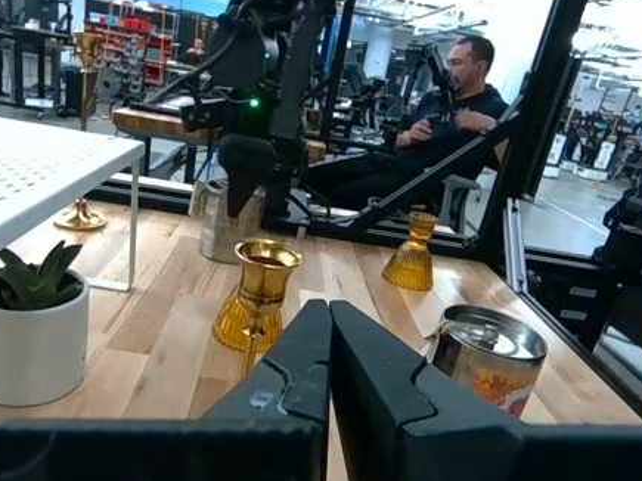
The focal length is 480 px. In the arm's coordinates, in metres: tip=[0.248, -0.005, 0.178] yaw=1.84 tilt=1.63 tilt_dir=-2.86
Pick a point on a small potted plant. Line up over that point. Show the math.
Small potted plant: at (31, 326)
Spot straight below the gripper: below the image
Gap right in the image ≈ -0.162 m
Gap up in the image ≈ 0.185 m
Image right, in the arm's axes = (cos(yaw), sin(yaw)) = (cos(1.84), sin(1.84)) = (-0.266, 0.964)
Image up, in the arm's axes = (-sin(yaw), cos(yaw)) = (-0.964, -0.266)
Move = gap right × image right + gap up × image up = -0.162 × (-0.266, 0.964) + 0.185 × (-0.964, -0.266) = (-0.135, -0.205) m
Goal = tip + move = (0.248, -0.005) + (-0.135, -0.205) = (0.113, -0.210) m
Distance to move = √((-0.135)² + (-0.205)²) = 0.245 m
Lined up to begin with (within 0.02 m)? 0.245 ≥ 0.02, so no
